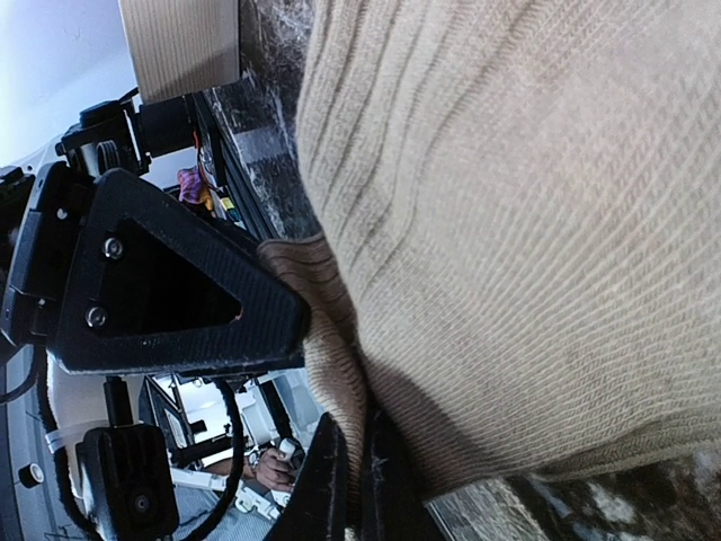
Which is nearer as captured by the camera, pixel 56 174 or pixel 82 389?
pixel 56 174

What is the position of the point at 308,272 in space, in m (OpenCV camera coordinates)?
(-0.011, 0.000, 0.104)

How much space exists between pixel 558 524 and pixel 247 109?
21.5cm

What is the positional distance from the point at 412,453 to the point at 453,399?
20 millimetres

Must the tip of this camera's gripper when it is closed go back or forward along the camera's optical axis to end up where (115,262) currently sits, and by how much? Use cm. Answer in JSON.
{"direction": "forward", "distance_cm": 2.1}

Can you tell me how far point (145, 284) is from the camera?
11.0 cm

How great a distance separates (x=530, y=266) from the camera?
50 millimetres

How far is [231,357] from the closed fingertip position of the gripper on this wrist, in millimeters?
32

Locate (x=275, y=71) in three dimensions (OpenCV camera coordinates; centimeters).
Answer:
(-2.8, -7.6, 13.1)

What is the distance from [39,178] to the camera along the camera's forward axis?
10.0cm

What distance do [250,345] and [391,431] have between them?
0.042m

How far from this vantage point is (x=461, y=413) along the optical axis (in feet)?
0.223

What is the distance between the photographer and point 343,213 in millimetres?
87

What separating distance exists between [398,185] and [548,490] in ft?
0.232

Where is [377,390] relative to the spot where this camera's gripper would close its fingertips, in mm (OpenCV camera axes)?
(5, -3, 5)

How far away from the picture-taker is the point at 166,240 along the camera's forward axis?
0.319 feet

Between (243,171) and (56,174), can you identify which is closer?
(56,174)

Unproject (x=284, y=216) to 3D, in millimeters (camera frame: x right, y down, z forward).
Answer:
(-33, -27, 191)

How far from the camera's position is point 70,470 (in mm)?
110

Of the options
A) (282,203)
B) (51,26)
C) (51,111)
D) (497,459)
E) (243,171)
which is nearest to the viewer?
(497,459)

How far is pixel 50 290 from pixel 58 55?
1.799ft

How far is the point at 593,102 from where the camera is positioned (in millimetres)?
35

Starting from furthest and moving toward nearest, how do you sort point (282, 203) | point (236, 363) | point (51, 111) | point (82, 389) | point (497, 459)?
1. point (51, 111)
2. point (282, 203)
3. point (82, 389)
4. point (236, 363)
5. point (497, 459)

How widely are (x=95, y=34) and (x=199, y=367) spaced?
22.71 inches

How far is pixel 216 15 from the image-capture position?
0.473 ft

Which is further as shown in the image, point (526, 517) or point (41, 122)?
point (41, 122)

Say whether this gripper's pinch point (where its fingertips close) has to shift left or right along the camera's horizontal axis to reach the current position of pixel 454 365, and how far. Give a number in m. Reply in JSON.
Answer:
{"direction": "right", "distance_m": 0.018}
